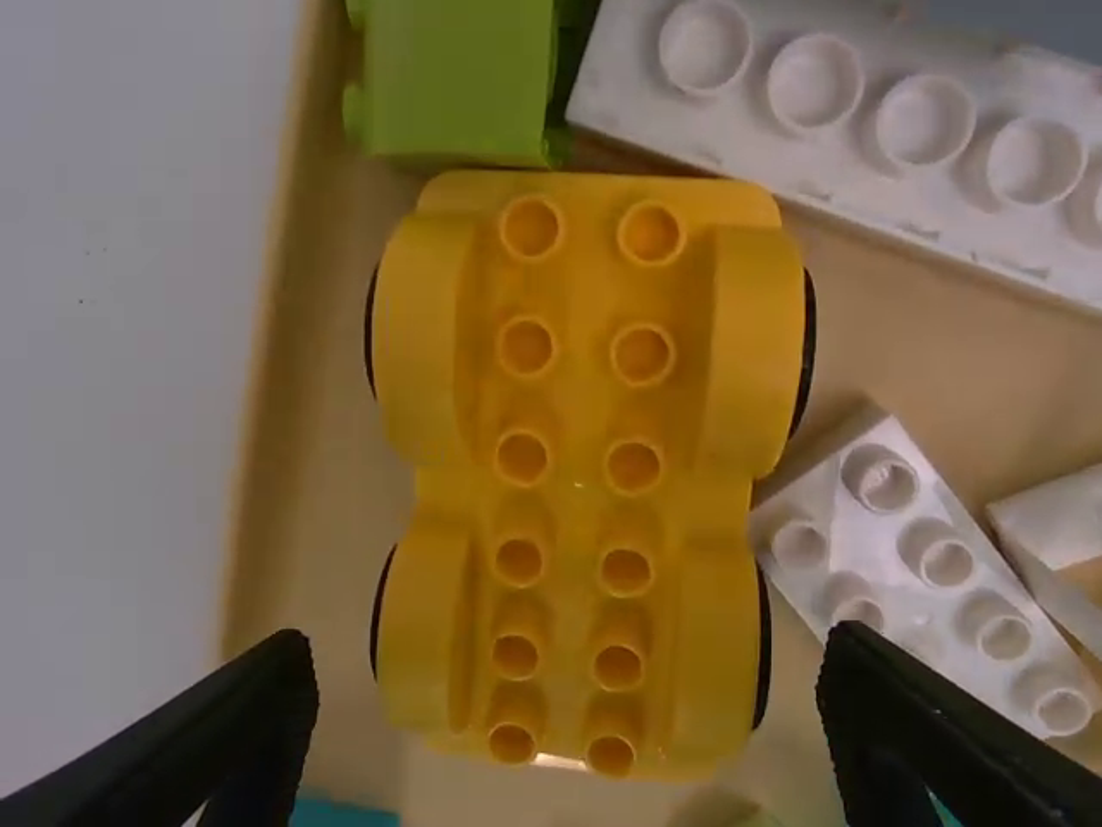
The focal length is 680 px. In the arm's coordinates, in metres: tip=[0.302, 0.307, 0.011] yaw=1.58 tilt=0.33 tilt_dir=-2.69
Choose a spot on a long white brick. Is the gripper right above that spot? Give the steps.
Long white brick: at (861, 130)
Spot straight below the gripper: (597, 565)
Error right in the picture ≈ 0.041 m
Error up in the picture ≈ 0.075 m
Picture right, in the arm's axes = (cos(yaw), sin(yaw)) = (cos(1.58), sin(1.58)) = (-0.009, 1.000)
Picture up, in the arm's axes = (-sin(yaw), cos(yaw)) = (-1.000, -0.009)
Move = error right × picture right + error up × picture up = 0.041 × (-0.009, 1.000) + 0.075 × (-1.000, -0.009) = (-0.075, 0.040) m
Goal = tip + move = (0.302, 0.307) + (-0.075, 0.040) = (0.227, 0.347) m
Length of the move = √((-0.075)² + 0.040²) = 0.085 m
Lined up (within 0.02 m)? 0.085 ≥ 0.02, so no
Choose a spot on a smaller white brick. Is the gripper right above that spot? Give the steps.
Smaller white brick: at (932, 562)
Spot straight below the gripper: (597, 565)
Error right in the picture ≈ 0.057 m
Error up in the picture ≈ 0.007 m
Picture right, in the arm's axes = (cos(yaw), sin(yaw)) = (cos(1.58), sin(1.58)) = (-0.009, 1.000)
Picture up, in the arm's axes = (-sin(yaw), cos(yaw)) = (-1.000, -0.009)
Move = error right × picture right + error up × picture up = 0.057 × (-0.009, 1.000) + 0.007 × (-1.000, -0.009) = (-0.008, 0.057) m
Goal = tip + move = (0.302, 0.307) + (-0.008, 0.057) = (0.294, 0.364) m
Length of the move = √((-0.008)² + 0.057²) = 0.058 m
Lined up (within 0.02 m)? 0.058 ≥ 0.02, so no
